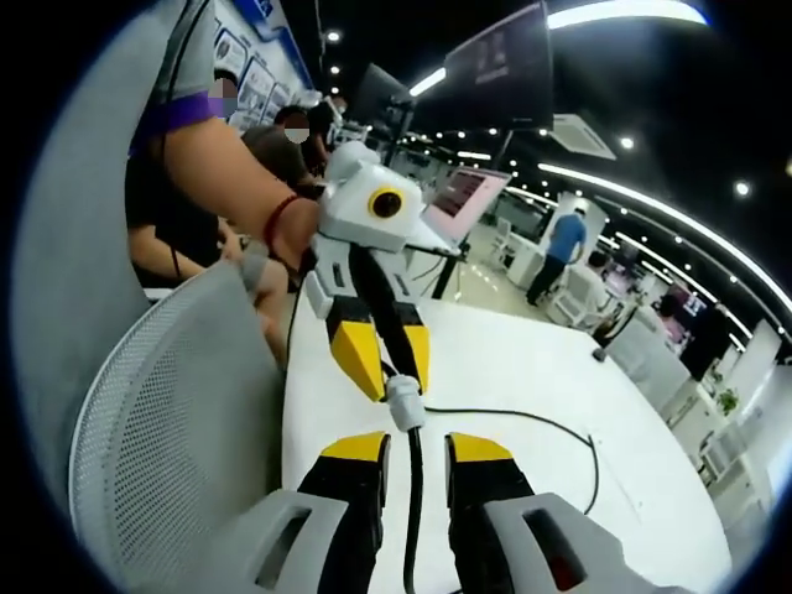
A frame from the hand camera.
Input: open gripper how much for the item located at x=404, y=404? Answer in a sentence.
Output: That'd be about 0.020 metres.
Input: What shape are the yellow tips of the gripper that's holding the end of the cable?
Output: Tapered and pointed
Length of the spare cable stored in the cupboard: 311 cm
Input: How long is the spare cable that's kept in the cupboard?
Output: 311 cm
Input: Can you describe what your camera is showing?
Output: In a busy office, a person's arm is beside a white gripper with yellow tips that holds the end of a black cable over a white table, with another pair of yellow-tipped jaws in the foreground.
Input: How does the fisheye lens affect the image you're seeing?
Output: It bends straight lines into curves and leaves the corners of the image dark.
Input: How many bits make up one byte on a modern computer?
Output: Eight bits
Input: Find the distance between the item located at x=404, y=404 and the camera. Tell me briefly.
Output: Estimated at 0.137 metres.
